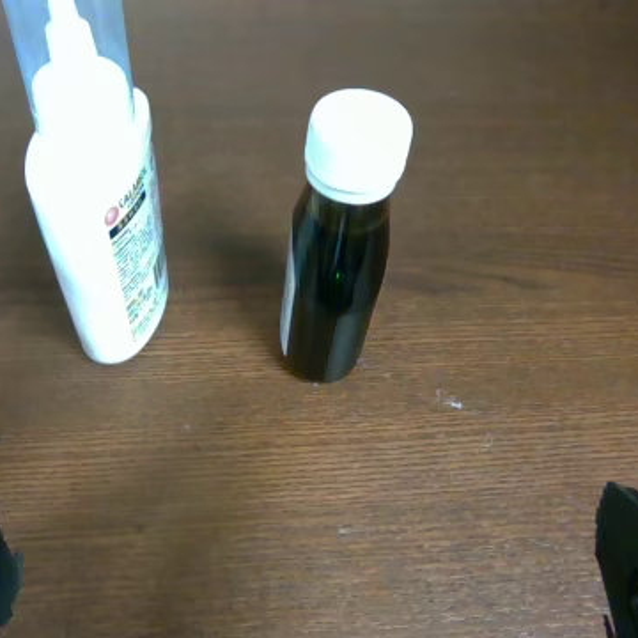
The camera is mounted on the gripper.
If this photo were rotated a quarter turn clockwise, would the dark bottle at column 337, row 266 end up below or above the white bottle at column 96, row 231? Below.
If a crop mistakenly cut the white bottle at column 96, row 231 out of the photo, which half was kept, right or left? Right.
